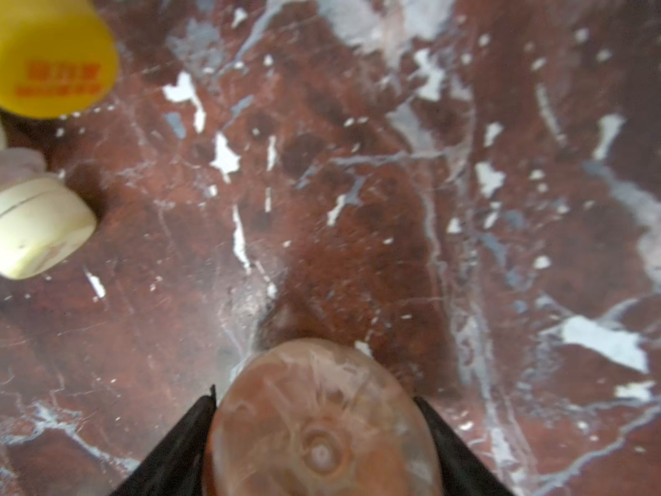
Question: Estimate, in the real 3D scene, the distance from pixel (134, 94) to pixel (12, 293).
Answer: Best guess: 11.8 centimetres.

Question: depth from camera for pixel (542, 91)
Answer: Approximately 7.8 centimetres.

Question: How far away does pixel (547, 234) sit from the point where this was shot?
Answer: 8.8 centimetres, roughly.

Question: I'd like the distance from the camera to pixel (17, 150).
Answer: Looks like 8.2 centimetres.

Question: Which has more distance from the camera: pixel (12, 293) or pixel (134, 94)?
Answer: Pixel (12, 293) is the more distant one.

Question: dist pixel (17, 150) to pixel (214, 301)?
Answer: About 7.9 centimetres, straight-line.

